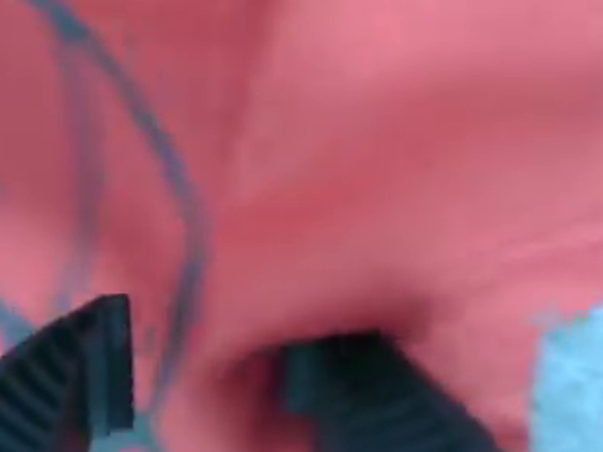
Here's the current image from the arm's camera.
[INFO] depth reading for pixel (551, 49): 0.125 m.
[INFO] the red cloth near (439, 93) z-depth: 0.124 m.
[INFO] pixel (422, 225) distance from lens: 0.131 m.
